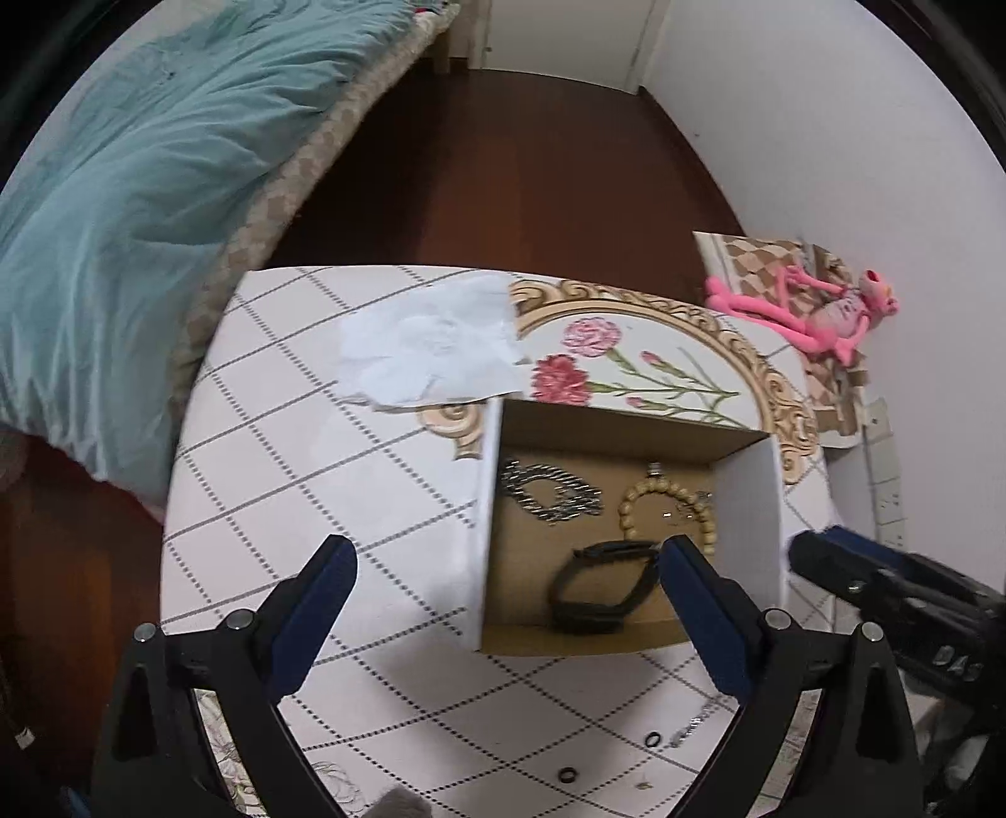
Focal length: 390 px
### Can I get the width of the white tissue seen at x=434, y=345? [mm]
It measures about 129 millimetres.

